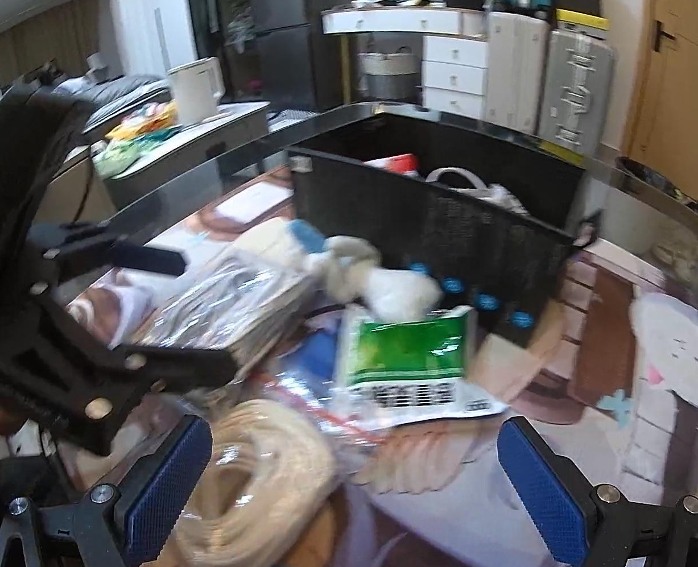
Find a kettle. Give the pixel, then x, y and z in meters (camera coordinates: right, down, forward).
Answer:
[196,88], at (-0.498, -0.658, 0.944)

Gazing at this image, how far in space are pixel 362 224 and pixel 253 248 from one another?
0.096m

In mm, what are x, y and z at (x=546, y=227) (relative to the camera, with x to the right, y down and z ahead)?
(85, -26, 133)

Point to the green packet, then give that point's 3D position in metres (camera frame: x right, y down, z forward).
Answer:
(406, 355), at (0.027, 0.034, 0.161)

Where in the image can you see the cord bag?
(236,298)

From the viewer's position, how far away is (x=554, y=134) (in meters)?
1.470

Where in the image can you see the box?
(452, 224)

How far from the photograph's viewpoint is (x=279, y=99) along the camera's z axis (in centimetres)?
228.2

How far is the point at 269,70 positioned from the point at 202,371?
2.627m

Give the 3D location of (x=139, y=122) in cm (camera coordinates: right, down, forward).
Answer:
(-77.2, -62.2, 103.0)

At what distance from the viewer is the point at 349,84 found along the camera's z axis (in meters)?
2.145

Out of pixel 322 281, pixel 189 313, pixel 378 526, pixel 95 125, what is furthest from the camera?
pixel 95 125

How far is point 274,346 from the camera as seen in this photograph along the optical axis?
188mm

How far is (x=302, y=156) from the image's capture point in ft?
0.673

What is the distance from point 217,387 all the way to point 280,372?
4.2cm

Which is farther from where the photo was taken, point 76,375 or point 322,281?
point 322,281

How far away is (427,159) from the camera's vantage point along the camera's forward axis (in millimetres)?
274

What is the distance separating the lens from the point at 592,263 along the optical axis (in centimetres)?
23.4

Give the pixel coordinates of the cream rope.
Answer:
[258,497]

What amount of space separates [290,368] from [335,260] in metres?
0.064

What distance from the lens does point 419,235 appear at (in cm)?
18.4
